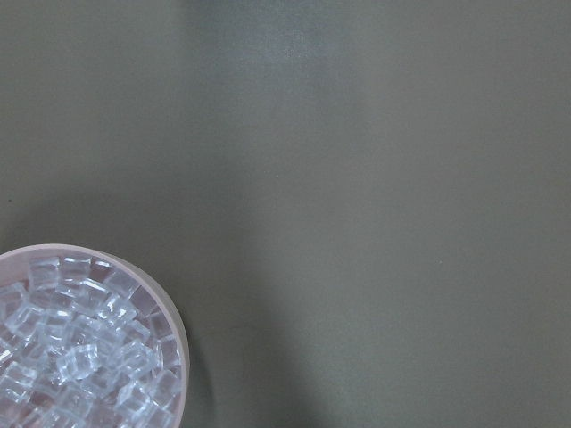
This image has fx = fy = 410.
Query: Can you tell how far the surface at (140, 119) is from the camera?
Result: Its depth is about 39.9 cm.
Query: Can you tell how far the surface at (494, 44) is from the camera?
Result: Its depth is about 38.8 cm.
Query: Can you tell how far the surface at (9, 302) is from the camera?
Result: Its depth is about 34.5 cm.
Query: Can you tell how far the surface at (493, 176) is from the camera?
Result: Its depth is about 38.8 cm.
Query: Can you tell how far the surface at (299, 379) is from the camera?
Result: Its depth is about 39.4 cm.
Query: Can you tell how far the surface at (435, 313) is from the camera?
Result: Its depth is about 39.0 cm.
